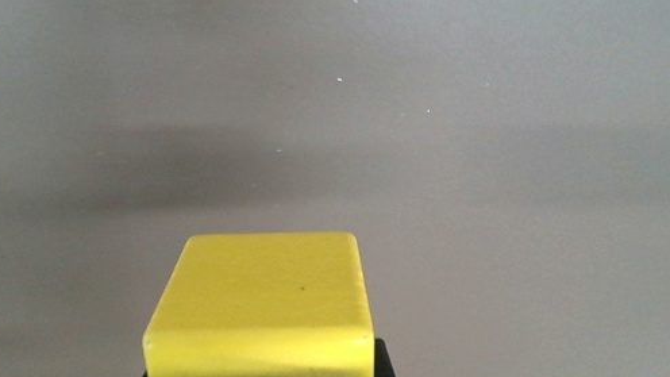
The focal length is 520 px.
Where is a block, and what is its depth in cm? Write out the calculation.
Position in the image: (257, 343)
Edge pixels: (146, 364), (372, 364)
Apparent size = 372 − 146 = 226 px
Actual size ≈ 5.2 cm
Distance from the camera = focal length × actual size ÷ apparent size = 520 × 5.2 ÷ 226 = 12.0 cm
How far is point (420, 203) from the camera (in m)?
0.341
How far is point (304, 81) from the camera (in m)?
0.311
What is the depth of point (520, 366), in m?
0.393
